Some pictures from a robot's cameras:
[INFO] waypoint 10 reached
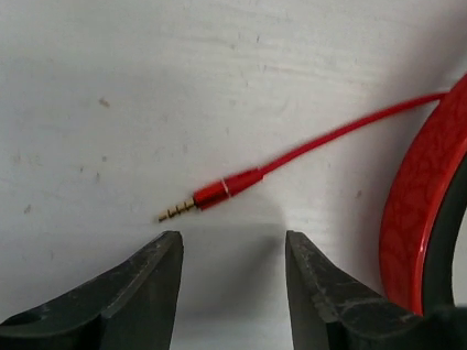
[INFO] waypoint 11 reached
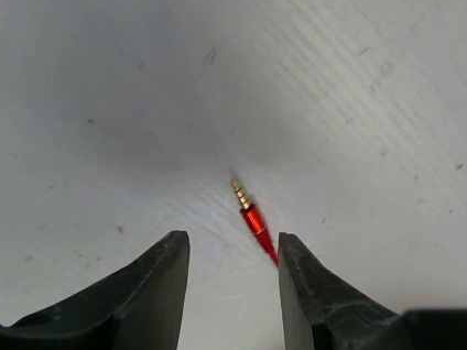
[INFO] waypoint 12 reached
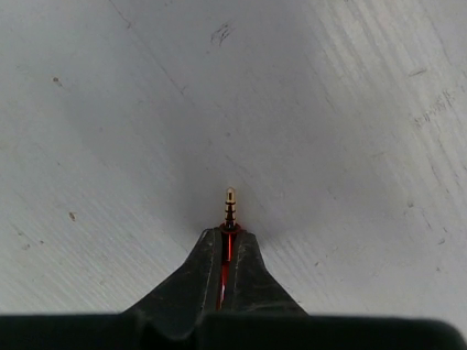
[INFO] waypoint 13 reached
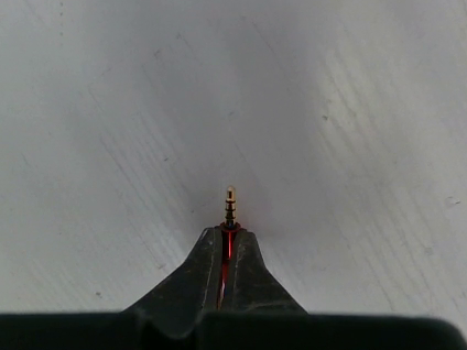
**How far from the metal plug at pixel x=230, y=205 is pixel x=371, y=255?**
approx. 54 millimetres

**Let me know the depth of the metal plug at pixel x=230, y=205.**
approx. 150 millimetres

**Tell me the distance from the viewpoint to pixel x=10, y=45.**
approx. 144 millimetres

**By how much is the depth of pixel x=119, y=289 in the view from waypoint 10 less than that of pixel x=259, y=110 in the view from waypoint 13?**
49 millimetres

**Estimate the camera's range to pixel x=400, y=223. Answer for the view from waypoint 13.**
approx. 149 millimetres

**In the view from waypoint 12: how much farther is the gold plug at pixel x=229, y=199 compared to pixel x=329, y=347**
approx. 112 millimetres

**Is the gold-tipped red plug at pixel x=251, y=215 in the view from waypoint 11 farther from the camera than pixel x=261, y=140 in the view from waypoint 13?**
yes

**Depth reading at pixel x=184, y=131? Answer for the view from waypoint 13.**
approx. 147 millimetres

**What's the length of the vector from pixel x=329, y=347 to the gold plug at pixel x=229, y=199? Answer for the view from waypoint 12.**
approx. 112 millimetres

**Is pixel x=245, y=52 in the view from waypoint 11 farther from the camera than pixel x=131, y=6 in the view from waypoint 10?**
yes

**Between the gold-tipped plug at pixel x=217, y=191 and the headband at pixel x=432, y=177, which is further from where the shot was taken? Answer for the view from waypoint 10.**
the gold-tipped plug

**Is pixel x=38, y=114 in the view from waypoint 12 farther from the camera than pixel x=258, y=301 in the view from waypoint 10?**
no

